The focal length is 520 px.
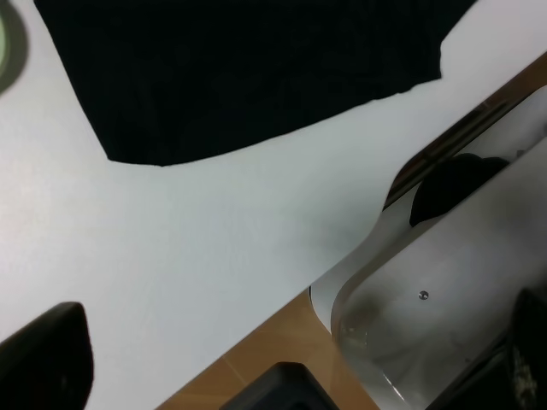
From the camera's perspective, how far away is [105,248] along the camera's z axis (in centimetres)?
30.0

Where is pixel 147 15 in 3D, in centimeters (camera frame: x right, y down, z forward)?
(-7.1, -10.5, 29.5)

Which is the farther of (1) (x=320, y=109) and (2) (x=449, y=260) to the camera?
(2) (x=449, y=260)

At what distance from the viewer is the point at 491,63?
316mm

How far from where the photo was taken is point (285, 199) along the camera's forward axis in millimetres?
306

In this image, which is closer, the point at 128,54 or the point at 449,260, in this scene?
the point at 128,54

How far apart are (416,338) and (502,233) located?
0.108 m

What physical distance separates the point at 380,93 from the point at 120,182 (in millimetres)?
165

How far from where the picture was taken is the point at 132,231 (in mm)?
300

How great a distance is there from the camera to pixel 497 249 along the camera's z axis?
0.416 meters

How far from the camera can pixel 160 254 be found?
0.303 metres

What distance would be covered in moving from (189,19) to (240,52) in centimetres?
3.4

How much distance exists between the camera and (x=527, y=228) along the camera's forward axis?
0.418 meters

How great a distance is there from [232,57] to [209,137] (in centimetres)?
4.8

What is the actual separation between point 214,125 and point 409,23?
0.438 ft

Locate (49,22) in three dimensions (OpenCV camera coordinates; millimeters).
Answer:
(-123, -99, 289)

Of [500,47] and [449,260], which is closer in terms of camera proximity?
[500,47]

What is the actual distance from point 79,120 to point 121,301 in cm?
10.6

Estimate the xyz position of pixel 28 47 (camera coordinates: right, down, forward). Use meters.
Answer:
(-0.134, -0.085, 0.289)

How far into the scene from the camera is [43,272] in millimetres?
298

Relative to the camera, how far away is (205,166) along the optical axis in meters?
0.301
